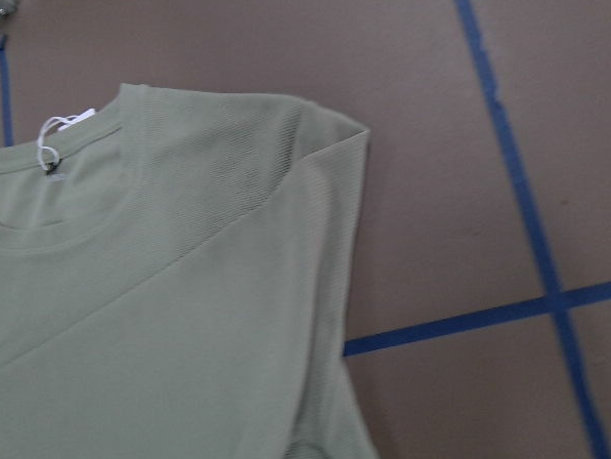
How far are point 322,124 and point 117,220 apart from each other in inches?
7.26

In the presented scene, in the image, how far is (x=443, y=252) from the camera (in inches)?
12.18

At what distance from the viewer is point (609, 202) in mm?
288

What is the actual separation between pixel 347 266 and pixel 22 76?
0.36 m

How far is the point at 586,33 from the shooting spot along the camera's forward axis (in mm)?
308

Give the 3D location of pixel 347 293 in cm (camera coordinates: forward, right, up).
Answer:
(31.9, 2.8, -4.3)

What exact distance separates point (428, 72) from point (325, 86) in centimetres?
7.3

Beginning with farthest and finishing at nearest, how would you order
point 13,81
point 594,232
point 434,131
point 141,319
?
point 13,81
point 141,319
point 434,131
point 594,232

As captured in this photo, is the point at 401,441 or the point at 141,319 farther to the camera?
the point at 141,319

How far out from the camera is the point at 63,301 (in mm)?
386

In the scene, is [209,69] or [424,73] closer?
[424,73]

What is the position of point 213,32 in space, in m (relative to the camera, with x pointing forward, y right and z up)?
(0.390, -0.076, 0.162)

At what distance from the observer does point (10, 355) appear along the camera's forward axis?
0.39m

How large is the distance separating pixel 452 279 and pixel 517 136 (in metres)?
0.10

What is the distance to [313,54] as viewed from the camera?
14.19 inches

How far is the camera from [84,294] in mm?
382

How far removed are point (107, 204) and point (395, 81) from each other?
24.8 centimetres

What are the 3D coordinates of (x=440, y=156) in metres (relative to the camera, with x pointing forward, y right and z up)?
(0.321, 0.091, 0.049)

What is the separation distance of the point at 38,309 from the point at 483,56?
0.40 meters

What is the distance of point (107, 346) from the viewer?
0.36 m

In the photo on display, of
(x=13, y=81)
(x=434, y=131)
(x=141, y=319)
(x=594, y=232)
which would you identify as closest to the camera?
(x=594, y=232)

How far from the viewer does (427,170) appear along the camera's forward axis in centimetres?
32.1

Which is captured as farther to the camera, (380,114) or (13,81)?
(13,81)
